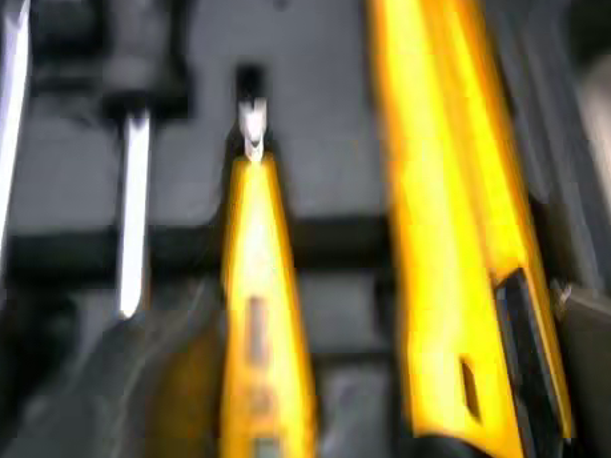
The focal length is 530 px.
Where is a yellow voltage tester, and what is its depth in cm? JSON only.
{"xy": [489, 432], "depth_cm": 8.7}
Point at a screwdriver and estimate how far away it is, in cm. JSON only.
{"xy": [143, 75], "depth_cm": 11.3}
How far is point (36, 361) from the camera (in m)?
0.10
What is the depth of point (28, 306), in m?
0.10
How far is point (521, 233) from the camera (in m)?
0.10
